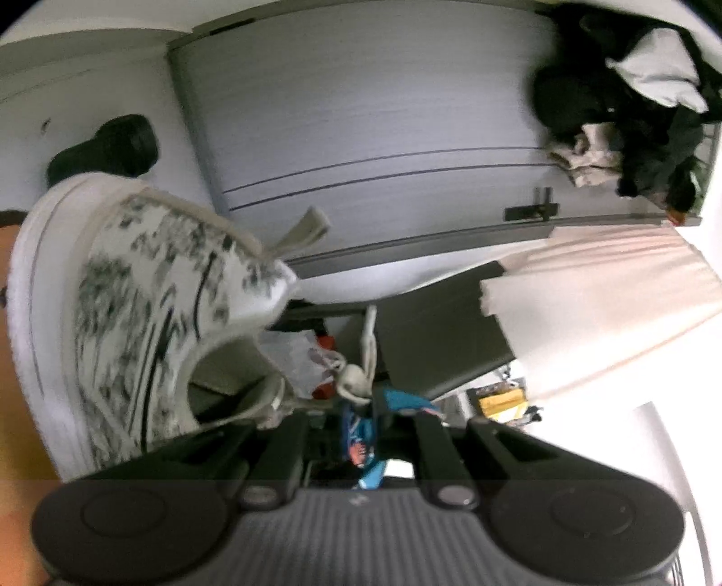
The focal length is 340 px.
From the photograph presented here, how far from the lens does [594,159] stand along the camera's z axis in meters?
0.643

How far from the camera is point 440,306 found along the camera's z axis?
3.140 ft

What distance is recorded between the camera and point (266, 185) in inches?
30.73

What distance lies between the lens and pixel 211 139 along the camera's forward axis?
0.666 meters

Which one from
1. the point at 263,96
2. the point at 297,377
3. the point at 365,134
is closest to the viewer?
the point at 263,96

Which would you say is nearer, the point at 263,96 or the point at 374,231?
the point at 263,96

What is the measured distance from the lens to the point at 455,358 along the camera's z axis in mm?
823

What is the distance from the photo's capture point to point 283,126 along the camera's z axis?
2.230 feet

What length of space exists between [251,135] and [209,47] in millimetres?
257

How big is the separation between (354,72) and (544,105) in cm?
49.1

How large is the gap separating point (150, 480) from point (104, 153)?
36.9 centimetres

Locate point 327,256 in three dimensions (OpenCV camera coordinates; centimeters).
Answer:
(-8.4, -17.1, 95.0)

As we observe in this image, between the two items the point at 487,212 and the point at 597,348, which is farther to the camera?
the point at 487,212

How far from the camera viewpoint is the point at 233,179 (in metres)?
0.753

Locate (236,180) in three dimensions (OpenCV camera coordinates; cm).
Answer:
(-30.4, -34.3, 75.6)

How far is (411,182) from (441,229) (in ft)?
0.591

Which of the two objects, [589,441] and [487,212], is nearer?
[487,212]

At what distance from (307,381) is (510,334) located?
0.503 metres

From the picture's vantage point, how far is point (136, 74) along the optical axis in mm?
381

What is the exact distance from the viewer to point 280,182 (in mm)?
781

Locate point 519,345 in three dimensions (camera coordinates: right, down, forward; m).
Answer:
(0.365, 0.065, 0.684)

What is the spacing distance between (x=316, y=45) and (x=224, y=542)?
0.812m

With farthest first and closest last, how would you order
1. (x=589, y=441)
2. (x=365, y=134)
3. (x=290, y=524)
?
(x=589, y=441) → (x=365, y=134) → (x=290, y=524)
